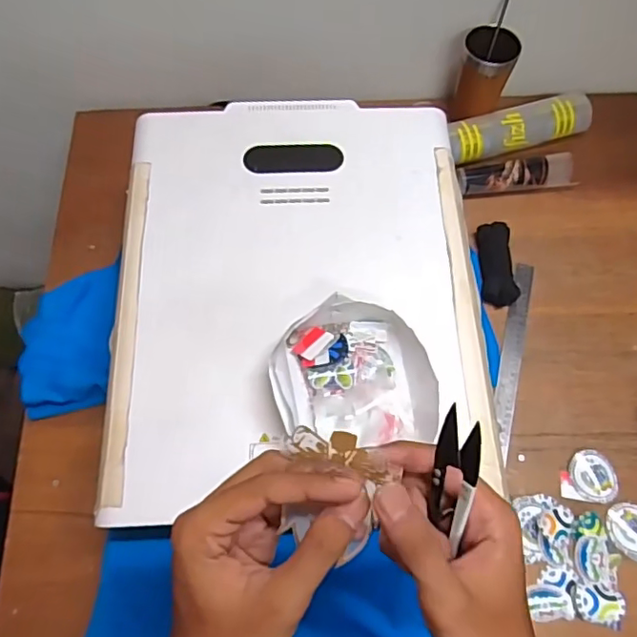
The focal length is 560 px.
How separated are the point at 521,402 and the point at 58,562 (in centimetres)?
62.4

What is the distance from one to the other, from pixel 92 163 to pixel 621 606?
0.945m

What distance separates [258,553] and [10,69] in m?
2.021

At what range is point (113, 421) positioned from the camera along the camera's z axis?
57.3 centimetres

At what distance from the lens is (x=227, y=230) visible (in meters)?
0.658

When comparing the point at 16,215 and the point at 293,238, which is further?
the point at 16,215

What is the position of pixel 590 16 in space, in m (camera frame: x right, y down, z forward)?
(0.473, -0.525, 0.977)

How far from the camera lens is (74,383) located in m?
0.747

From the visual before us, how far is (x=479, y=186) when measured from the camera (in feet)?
2.860

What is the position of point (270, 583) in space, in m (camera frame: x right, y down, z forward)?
(-0.024, 0.130, 0.276)

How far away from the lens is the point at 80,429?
741 millimetres

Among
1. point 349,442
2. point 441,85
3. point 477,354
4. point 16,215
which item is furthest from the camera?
point 16,215

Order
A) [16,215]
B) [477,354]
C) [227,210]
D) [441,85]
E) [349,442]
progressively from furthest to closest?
[16,215]
[441,85]
[227,210]
[477,354]
[349,442]

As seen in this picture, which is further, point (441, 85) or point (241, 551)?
point (441, 85)

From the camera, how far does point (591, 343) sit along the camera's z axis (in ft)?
2.578

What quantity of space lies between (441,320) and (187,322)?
0.279 m

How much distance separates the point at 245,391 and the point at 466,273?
283 millimetres

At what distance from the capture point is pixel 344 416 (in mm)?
547

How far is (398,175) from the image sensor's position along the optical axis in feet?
2.267

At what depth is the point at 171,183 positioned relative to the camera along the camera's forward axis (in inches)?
26.74

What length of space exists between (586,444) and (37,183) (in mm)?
1967

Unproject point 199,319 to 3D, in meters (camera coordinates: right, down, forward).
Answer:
(-0.130, 0.002, 0.616)

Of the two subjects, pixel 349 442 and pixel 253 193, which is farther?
pixel 253 193
